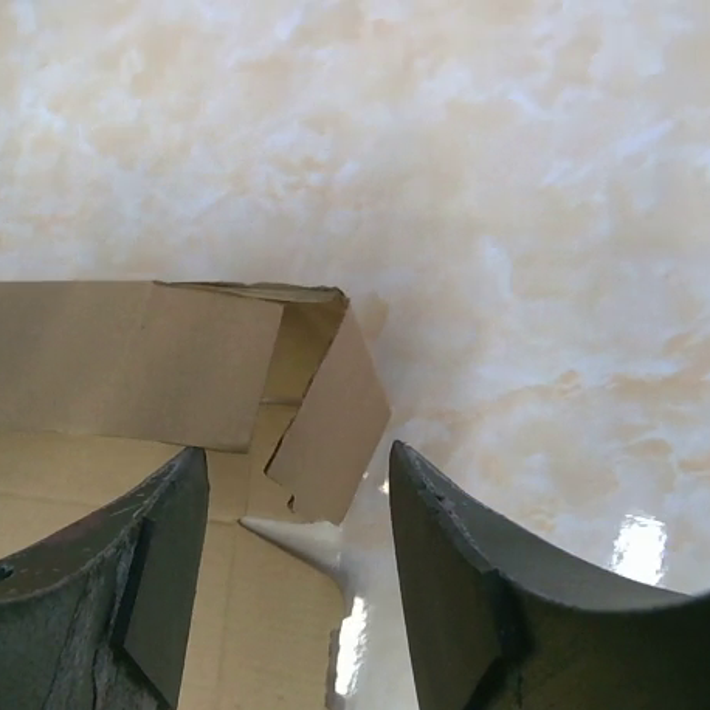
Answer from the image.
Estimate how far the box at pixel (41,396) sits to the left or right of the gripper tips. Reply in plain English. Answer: Probably 7 cm to the left.
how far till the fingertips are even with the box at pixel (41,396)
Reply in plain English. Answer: Around 2 cm to go.
